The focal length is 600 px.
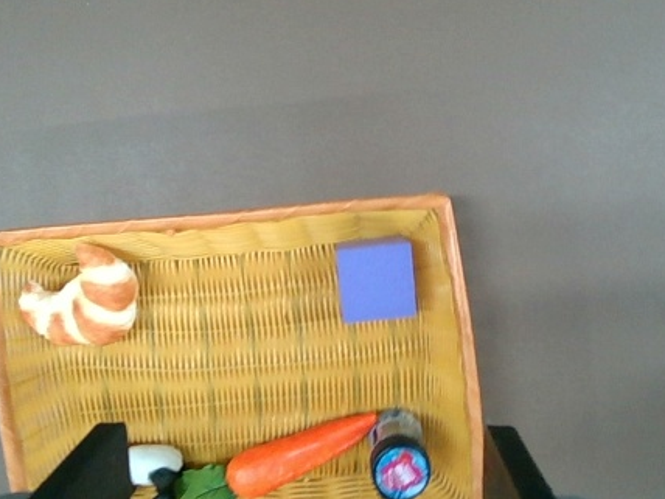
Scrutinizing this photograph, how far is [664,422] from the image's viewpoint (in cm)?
55.7

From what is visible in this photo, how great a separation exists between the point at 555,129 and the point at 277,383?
0.34 meters

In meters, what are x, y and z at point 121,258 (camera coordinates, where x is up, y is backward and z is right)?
(-0.008, -0.552, -0.192)

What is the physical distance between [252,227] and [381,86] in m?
0.17

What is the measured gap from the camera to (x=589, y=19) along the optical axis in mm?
532

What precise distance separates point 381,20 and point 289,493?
0.44m

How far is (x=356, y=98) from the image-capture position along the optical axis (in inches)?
21.41

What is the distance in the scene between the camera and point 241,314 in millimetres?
557

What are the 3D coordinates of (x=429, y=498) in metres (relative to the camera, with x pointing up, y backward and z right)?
(-0.216, -0.527, 0.085)

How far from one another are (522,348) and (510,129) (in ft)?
0.66

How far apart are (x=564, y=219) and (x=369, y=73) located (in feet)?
0.73

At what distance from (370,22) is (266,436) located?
0.39m

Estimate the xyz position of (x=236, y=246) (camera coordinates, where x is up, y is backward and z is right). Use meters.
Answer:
(0.003, -0.540, -0.085)

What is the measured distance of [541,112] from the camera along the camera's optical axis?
1.770ft

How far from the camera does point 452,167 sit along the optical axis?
0.55 metres

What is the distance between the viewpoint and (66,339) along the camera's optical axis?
521 mm

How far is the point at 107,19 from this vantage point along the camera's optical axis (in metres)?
0.55

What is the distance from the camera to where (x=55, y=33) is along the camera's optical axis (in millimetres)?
548
